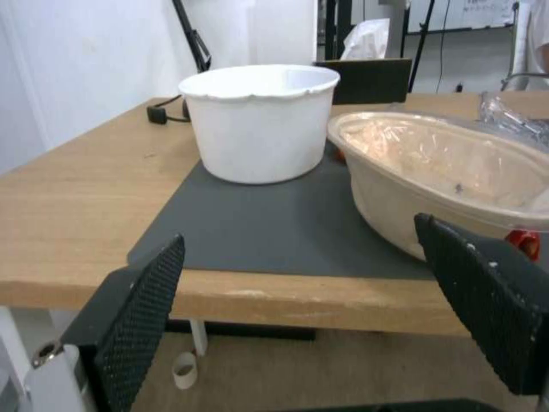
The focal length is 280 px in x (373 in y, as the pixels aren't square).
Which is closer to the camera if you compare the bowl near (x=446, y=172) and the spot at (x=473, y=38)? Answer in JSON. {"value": "bowl near (x=446, y=172)"}
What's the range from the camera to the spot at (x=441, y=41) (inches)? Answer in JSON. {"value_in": 93.9}
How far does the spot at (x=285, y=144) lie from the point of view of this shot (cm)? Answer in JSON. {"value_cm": 33.2}
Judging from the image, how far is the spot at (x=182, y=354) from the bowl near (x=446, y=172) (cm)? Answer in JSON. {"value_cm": 103.1}
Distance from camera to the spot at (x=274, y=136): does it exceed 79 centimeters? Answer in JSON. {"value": false}
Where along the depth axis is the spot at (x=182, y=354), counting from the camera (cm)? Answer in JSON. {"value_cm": 104.6}
